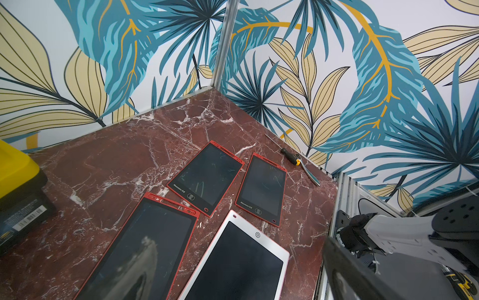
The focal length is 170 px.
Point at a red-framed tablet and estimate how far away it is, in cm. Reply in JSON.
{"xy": [135, 269], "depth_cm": 7.6}
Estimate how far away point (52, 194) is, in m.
0.356
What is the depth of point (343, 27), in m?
0.532
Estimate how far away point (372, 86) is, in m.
0.558
